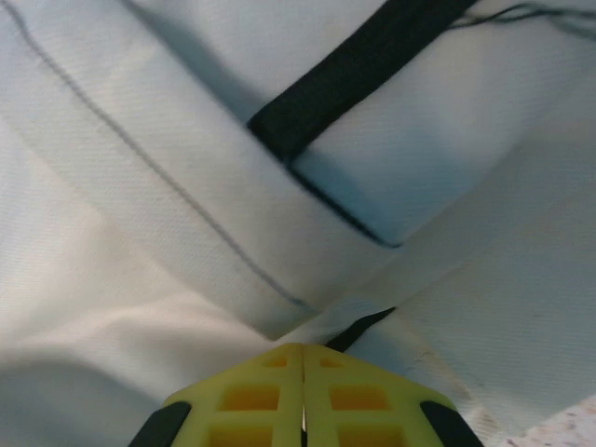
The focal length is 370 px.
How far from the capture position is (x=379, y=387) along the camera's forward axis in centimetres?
6.9

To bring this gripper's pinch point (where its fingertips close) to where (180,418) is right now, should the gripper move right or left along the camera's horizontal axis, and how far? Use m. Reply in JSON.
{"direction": "left", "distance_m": 0.021}

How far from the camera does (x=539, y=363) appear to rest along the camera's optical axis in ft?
0.30

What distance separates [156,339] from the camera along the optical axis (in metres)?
0.11

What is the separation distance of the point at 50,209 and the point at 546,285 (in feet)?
0.43

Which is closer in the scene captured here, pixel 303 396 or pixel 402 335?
pixel 303 396

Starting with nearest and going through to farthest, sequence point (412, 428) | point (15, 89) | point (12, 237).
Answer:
point (412, 428) < point (15, 89) < point (12, 237)

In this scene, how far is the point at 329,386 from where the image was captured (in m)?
0.07

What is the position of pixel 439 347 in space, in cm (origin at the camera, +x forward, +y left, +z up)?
(10.0, -3.9, -3.3)

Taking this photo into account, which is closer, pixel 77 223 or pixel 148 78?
pixel 148 78

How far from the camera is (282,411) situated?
0.06 metres

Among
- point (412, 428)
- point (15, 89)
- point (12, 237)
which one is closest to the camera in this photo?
point (412, 428)

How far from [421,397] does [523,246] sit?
5.1 cm

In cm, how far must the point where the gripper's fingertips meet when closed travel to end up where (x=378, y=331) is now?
2.4

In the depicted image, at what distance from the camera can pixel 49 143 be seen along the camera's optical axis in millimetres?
81

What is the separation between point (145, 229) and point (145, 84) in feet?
0.10

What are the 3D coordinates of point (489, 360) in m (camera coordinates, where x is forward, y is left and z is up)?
(0.096, -0.050, -0.035)

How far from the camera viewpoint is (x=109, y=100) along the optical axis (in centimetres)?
7.7

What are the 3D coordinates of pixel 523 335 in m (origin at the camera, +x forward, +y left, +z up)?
(0.093, -0.058, -0.028)

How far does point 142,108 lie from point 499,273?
0.09 meters

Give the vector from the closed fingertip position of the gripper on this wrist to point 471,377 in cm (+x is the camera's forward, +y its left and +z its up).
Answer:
(0.4, -4.5, -0.6)

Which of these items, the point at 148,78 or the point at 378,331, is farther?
the point at 378,331

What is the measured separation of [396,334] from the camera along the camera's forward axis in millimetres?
103

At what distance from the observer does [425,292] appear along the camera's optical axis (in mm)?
101

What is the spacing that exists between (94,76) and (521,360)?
122 mm
